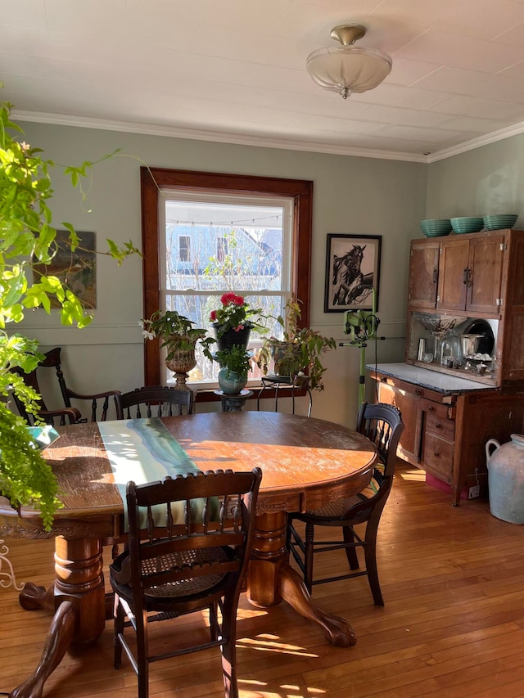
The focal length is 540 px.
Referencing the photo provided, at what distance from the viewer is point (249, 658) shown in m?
2.23

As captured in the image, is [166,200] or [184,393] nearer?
[184,393]

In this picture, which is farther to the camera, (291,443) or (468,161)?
(468,161)

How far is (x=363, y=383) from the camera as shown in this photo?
14.8ft

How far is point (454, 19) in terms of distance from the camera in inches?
92.4

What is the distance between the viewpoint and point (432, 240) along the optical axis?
4.38 meters

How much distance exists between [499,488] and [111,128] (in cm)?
375

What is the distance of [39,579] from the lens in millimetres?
2805

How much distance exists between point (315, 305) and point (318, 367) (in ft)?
2.22

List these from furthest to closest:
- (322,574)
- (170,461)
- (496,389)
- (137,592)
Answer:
(496,389) > (322,574) > (170,461) > (137,592)

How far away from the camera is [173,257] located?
4.36 metres

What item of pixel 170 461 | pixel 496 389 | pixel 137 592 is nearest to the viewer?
pixel 137 592

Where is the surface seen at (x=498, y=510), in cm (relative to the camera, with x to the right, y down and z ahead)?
(159, 108, 360)

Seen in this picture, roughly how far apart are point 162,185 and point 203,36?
5.57 feet

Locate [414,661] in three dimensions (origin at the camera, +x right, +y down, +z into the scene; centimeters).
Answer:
(64, 130, 223)

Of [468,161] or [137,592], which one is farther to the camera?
[468,161]

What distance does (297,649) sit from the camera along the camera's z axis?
2287 mm

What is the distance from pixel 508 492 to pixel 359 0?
298 centimetres

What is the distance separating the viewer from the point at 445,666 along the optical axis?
221 cm

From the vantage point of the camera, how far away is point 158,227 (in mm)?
4234

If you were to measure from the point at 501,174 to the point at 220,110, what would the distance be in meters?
2.16

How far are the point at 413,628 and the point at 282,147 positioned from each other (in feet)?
11.8

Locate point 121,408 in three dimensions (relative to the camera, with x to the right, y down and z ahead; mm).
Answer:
(-843, 359, 3217)
